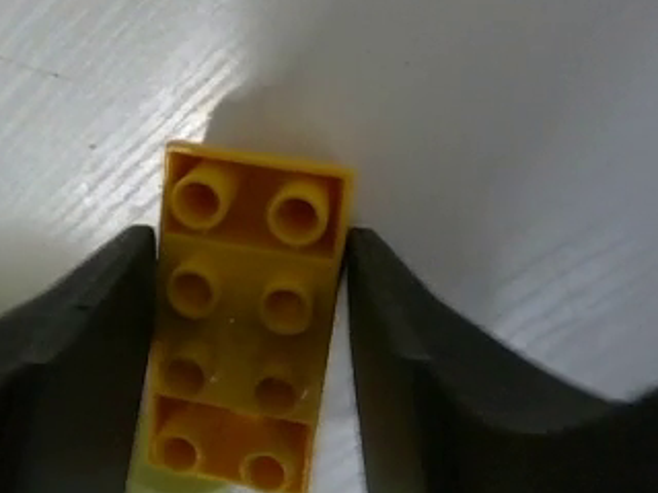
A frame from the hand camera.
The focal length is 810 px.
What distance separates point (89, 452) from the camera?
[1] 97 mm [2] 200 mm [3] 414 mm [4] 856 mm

1

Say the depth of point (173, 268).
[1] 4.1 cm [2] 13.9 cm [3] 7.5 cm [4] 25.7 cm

2

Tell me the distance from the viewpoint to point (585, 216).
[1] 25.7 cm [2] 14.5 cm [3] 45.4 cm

2

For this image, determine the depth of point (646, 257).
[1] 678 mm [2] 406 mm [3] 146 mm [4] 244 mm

3

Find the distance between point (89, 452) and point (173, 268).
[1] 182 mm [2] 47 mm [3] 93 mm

2

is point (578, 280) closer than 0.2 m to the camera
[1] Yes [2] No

1

